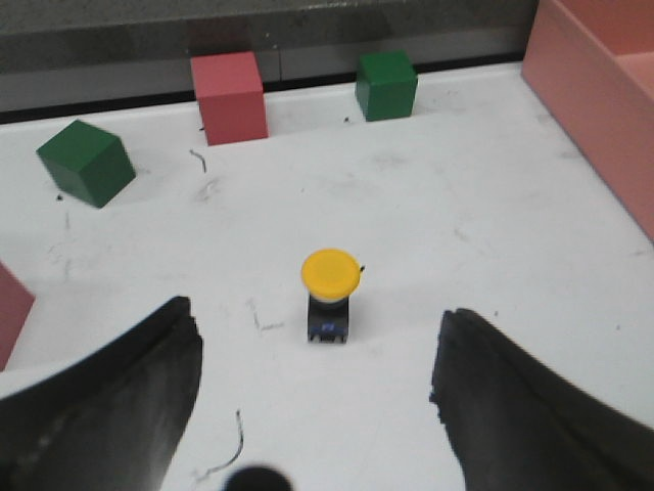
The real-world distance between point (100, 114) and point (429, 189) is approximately 13.2 inches.
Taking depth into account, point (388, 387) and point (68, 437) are 12.0 inches apart.
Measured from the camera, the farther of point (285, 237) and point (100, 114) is point (100, 114).
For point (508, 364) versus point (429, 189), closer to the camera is point (508, 364).
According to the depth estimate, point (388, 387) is 13.6 inches from the camera.
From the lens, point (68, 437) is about 2.5 inches away.
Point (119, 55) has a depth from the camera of 18.5 inches.
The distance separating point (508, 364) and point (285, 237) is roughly 13.5 inches.
